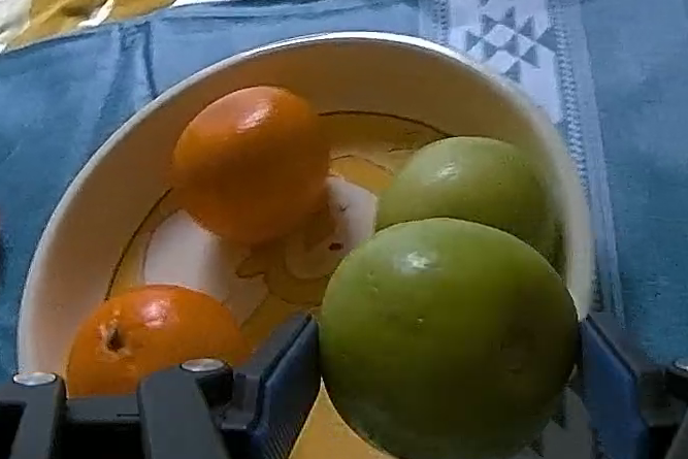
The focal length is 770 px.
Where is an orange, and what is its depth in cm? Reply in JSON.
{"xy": [252, 162], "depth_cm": 25.2}
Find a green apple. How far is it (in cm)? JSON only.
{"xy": [446, 330], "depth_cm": 12.2}
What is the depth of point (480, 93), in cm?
27.2
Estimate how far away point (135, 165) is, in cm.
29.3
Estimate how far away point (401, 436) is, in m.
0.125
